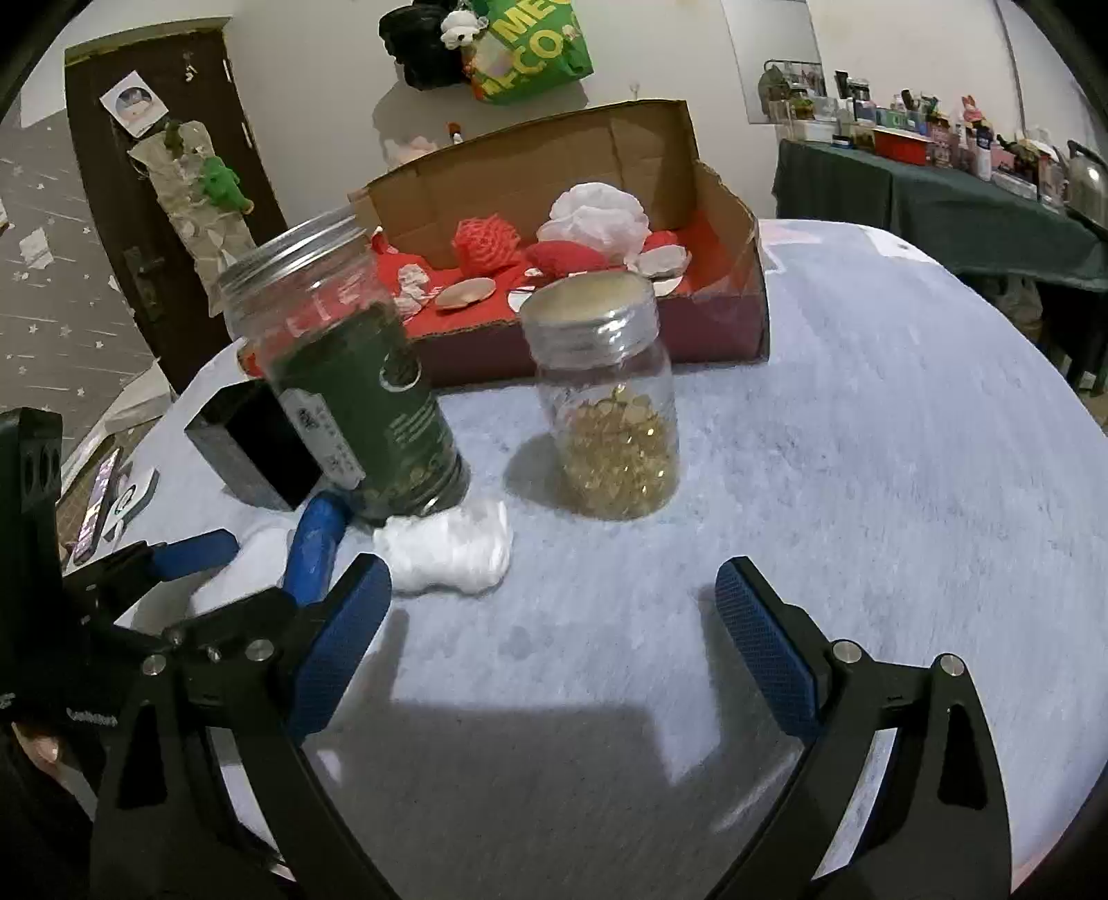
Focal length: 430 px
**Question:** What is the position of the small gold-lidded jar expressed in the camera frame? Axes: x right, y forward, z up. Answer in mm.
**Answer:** (15, 115, 18)

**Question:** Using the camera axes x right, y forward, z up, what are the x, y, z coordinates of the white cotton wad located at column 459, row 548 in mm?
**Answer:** (-30, 135, -35)

